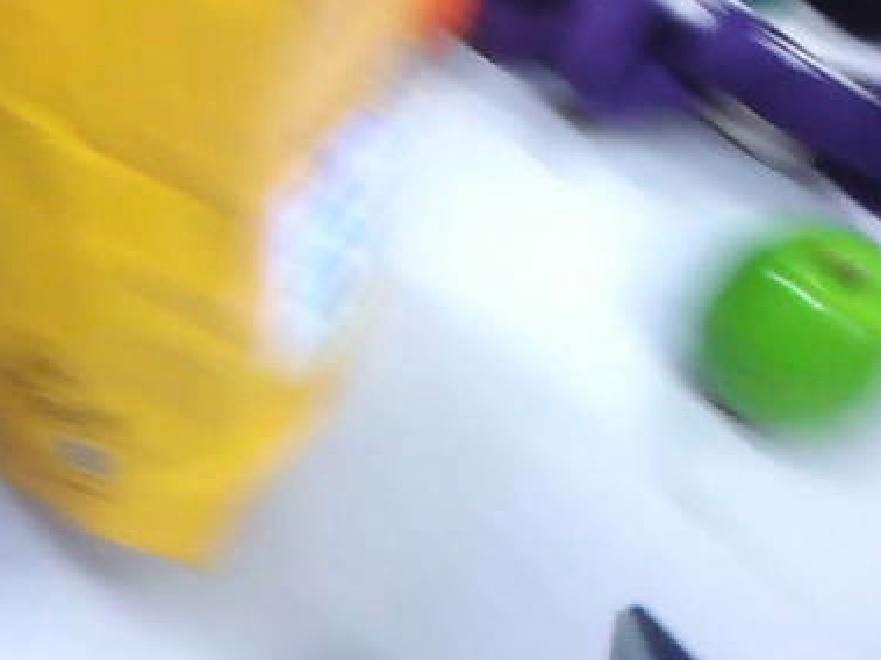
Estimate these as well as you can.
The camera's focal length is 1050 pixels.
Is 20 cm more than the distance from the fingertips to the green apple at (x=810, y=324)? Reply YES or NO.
NO

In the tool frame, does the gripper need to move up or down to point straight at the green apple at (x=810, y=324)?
down

